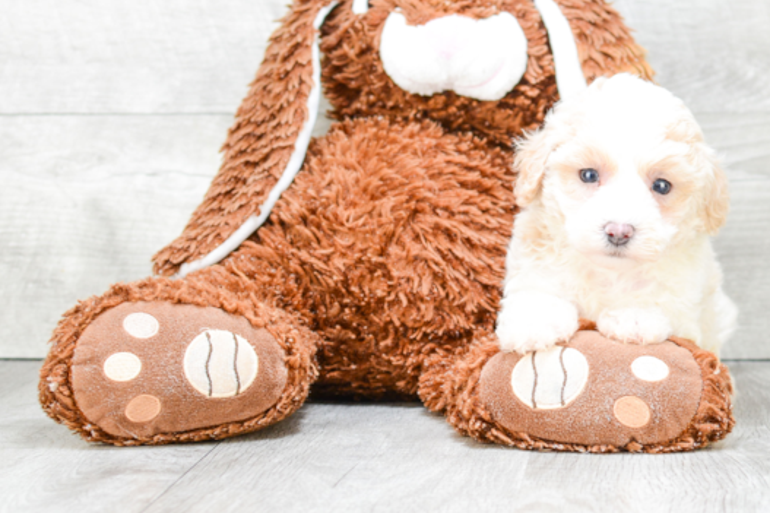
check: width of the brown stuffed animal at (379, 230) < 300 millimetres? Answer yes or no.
no
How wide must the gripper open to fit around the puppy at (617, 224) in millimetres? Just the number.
121
